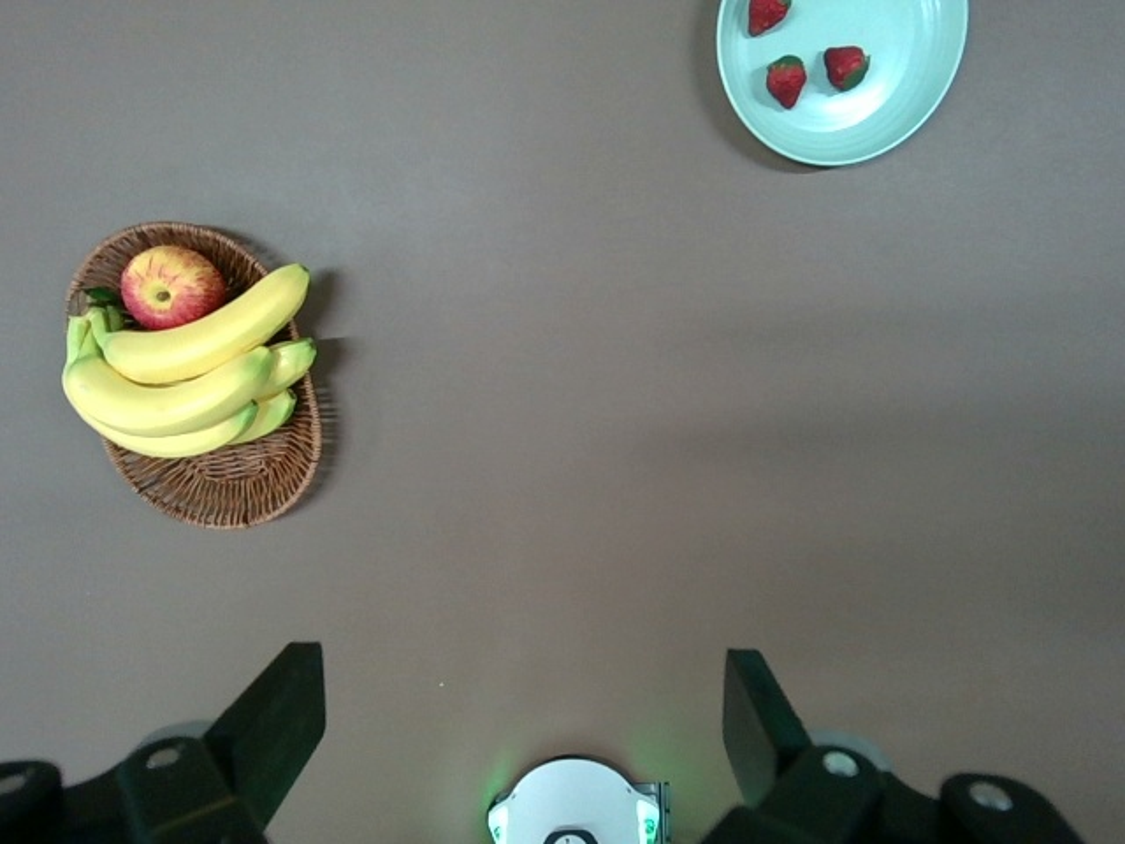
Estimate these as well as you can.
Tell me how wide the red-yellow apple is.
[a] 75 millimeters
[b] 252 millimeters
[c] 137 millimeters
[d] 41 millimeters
a
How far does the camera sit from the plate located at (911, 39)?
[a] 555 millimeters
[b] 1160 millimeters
a
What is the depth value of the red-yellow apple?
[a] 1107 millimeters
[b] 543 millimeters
b
